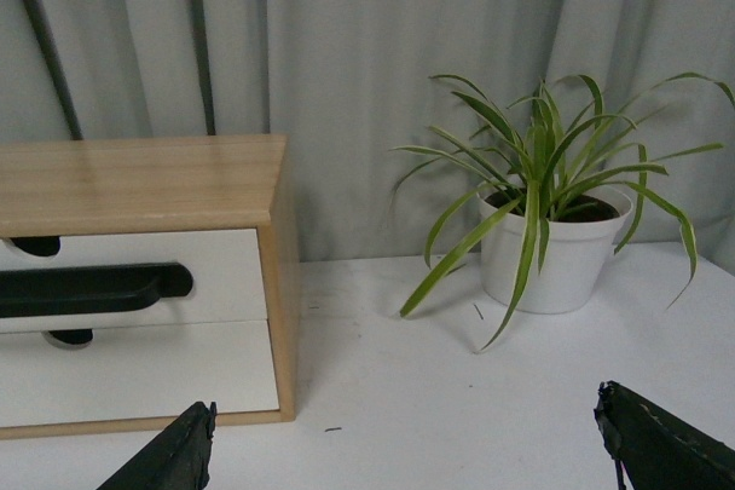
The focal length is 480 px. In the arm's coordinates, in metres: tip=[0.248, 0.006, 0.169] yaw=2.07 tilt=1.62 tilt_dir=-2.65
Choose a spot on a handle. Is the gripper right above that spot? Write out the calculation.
Handle: at (71, 292)
Going straight down, the gripper lands: below the picture
Gap right in the picture ≈ -0.205 m
Gap up in the picture ≈ 0.223 m
Picture right, in the arm's axes = (cos(yaw), sin(yaw)) = (cos(2.07), sin(2.07)) = (-0.479, 0.878)
Picture up, in the arm's axes = (-sin(yaw), cos(yaw)) = (-0.878, -0.479)
Move = gap right × picture right + gap up × picture up = -0.205 × (-0.479, 0.878) + 0.223 × (-0.878, -0.479) = (-0.098, -0.287) m
Target = tip + move = (0.248, 0.006) + (-0.098, -0.287) = (0.150, -0.281) m
Distance to move = √((-0.098)² + (-0.287)²) = 0.303 m
Lined up (within 0.02 m)? 0.303 ≥ 0.02, so no
